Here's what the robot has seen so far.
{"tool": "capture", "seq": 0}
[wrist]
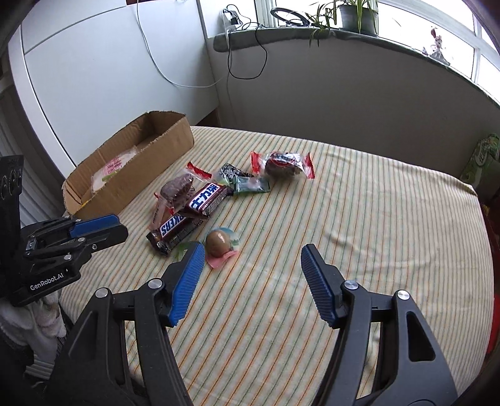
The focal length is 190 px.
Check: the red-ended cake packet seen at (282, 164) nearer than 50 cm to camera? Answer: Yes.
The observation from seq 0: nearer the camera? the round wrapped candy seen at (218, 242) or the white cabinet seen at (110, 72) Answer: The round wrapped candy is closer.
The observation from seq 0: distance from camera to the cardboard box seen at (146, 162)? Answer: I'd estimate 26.5 cm.
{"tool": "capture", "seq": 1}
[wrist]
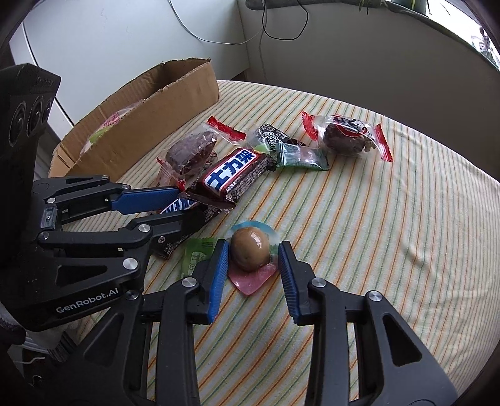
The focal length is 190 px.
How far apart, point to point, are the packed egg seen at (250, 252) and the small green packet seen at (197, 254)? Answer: 4.0 cm
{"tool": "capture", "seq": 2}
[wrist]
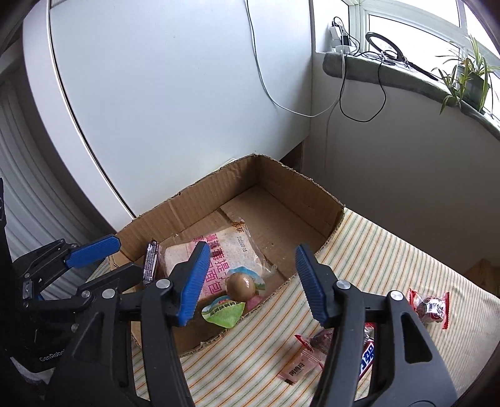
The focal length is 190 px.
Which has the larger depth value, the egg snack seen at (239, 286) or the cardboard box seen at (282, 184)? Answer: My answer is the cardboard box.
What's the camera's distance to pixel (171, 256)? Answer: That's 20.3 cm.
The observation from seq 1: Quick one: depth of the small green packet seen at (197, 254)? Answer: Roughly 12.7 cm.
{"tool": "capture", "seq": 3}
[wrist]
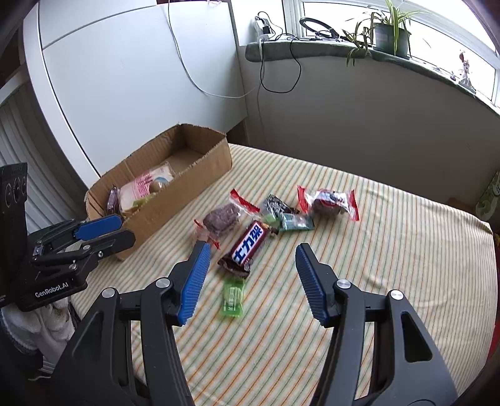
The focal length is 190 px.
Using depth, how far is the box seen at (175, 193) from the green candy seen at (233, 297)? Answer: ~16.1 cm
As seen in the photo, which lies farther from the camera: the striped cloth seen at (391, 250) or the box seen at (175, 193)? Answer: Farther: the box
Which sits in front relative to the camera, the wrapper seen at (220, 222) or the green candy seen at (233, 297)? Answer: Looks like the green candy.
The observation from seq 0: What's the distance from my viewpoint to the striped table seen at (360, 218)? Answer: About 20.1 cm.
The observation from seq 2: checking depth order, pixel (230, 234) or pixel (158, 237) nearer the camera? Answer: Pixel (230, 234) is in front.
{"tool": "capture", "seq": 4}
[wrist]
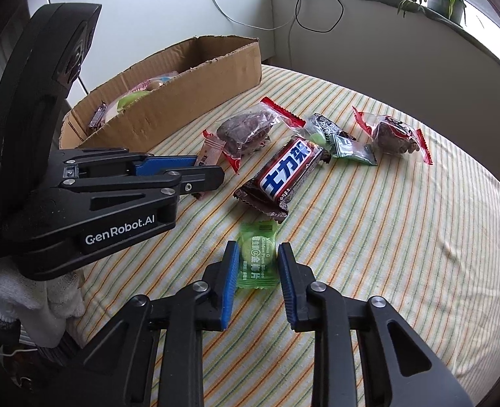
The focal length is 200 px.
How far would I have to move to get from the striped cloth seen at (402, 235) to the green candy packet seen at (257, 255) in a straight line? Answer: About 11.1 cm, straight-line.
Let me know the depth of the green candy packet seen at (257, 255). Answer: I'd estimate 12.2 cm.
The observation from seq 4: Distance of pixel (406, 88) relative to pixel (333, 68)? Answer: 24.0 cm
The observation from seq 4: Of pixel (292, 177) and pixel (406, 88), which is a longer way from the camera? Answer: I'd go with pixel (406, 88).
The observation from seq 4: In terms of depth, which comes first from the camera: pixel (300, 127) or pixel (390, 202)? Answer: Pixel (390, 202) is nearer the lens.
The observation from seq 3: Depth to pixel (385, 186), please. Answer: Its depth is about 26.4 cm.
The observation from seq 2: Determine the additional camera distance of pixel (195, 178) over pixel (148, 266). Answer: Something like 16.0 cm.
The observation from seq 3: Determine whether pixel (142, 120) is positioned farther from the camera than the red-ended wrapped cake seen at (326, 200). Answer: Yes.
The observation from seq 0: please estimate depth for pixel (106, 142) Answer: Pixel (106, 142) sits about 31.7 cm away.
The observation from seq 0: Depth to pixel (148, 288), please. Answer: The depth is 6.8 cm.
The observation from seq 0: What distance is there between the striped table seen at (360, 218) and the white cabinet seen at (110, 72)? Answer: Roughly 59.9 cm.
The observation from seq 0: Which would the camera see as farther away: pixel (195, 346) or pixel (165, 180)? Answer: That would be pixel (165, 180).
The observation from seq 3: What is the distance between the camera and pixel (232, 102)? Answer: I'd estimate 66.7 cm.
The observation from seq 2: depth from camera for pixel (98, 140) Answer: Estimated at 18.5 cm.
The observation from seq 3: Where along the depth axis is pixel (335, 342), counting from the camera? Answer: Around 4.5 cm.
